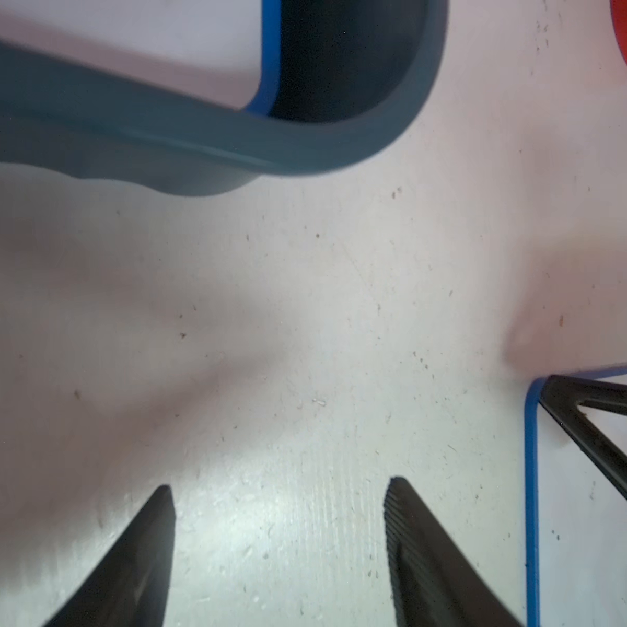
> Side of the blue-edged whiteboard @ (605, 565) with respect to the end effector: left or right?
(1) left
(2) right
2
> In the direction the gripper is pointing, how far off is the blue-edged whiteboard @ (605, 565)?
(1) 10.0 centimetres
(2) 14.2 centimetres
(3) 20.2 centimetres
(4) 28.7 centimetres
1
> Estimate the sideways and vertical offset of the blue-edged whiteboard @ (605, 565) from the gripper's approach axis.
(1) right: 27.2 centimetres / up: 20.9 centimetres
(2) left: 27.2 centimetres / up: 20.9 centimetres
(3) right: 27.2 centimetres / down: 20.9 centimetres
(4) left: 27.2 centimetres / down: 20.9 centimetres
3
